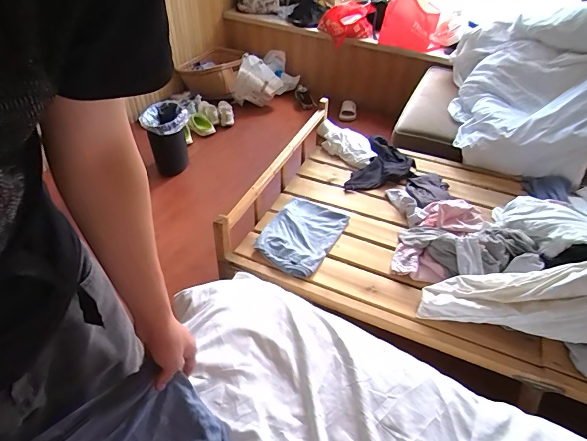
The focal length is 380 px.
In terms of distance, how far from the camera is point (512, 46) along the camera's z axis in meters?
2.099

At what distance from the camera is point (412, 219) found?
144.7cm

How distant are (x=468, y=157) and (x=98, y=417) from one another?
1842 mm

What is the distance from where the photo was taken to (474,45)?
226.6 cm

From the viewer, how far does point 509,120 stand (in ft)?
5.855

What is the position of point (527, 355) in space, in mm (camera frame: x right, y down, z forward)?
(660, 381, 1073)

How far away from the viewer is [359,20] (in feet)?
8.549

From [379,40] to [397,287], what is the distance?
2060 mm

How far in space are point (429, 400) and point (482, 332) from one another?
0.452m

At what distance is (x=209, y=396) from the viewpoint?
72.4cm

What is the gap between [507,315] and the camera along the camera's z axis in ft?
3.498

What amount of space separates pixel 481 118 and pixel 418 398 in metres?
1.507

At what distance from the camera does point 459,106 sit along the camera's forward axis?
2.023 m

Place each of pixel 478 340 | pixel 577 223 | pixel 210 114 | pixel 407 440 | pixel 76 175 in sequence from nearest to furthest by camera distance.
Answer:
pixel 76 175, pixel 407 440, pixel 478 340, pixel 577 223, pixel 210 114

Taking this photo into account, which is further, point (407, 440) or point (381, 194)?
point (381, 194)

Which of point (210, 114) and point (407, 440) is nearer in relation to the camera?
point (407, 440)

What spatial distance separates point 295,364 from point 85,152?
1.910 ft

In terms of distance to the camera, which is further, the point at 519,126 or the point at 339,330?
the point at 519,126

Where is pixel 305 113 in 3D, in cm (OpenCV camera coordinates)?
(8.3, -72.2, 258.8)

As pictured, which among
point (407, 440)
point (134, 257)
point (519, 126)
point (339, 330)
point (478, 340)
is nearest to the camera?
point (134, 257)

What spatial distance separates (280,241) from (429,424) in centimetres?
73.2

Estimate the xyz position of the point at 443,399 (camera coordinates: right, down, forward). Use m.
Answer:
(0.295, 0.352, 0.750)

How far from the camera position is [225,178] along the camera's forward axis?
2.281m
